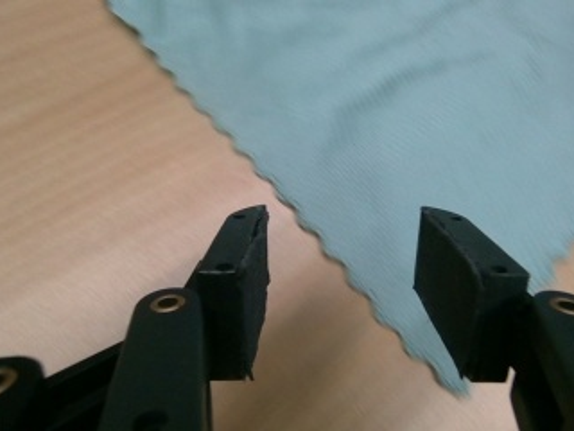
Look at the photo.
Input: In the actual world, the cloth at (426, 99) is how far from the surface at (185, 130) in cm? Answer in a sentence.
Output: Measured point to point, the cloth at (426, 99) and the surface at (185, 130) are 10.8 cm apart.
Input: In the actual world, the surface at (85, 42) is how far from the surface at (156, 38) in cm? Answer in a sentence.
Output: Measured point to point, the surface at (85, 42) and the surface at (156, 38) are 3.1 cm apart.
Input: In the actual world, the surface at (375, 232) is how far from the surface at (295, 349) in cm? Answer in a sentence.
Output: Measured point to point, the surface at (375, 232) and the surface at (295, 349) are 5.1 cm apart.
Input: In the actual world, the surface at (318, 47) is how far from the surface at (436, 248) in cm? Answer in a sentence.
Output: Measured point to point, the surface at (318, 47) and the surface at (436, 248) are 13.7 cm apart.
